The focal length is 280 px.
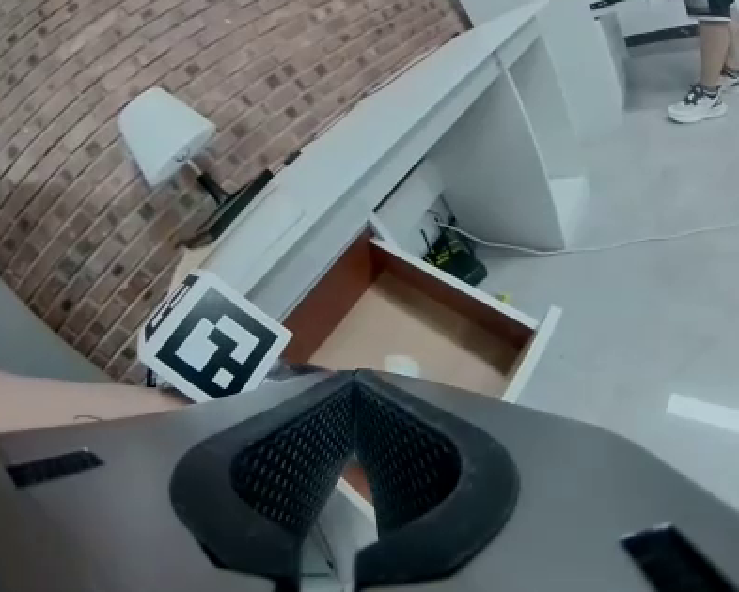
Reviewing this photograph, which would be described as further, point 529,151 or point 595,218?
point 595,218

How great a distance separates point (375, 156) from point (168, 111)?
51.9 cm

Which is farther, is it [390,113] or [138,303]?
[138,303]

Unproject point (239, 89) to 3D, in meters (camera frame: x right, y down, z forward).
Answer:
(-0.397, -0.602, 0.653)

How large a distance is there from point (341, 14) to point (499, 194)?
89.0 centimetres

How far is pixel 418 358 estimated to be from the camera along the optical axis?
17.93 inches

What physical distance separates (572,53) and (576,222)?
815 mm

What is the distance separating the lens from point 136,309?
69.7 centimetres

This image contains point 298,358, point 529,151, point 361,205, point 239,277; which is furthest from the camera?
point 529,151

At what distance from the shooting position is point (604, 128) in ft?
3.239

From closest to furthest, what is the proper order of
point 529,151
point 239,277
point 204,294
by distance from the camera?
point 204,294 → point 239,277 → point 529,151

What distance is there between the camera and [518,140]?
0.627 meters

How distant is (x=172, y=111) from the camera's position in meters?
0.457

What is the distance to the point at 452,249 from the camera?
3.680 feet

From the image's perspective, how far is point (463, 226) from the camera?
3.630 ft

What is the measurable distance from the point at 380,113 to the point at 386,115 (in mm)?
56

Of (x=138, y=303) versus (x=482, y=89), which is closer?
(x=482, y=89)

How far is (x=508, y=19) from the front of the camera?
1.597 ft

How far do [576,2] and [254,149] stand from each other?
1.425 meters

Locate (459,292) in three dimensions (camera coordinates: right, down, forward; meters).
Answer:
(0.125, -0.003, 0.387)

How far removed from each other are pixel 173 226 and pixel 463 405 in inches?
34.24

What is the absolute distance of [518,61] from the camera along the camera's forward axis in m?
0.642

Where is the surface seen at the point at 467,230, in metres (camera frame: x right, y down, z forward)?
(0.406, -0.261, 1.111)
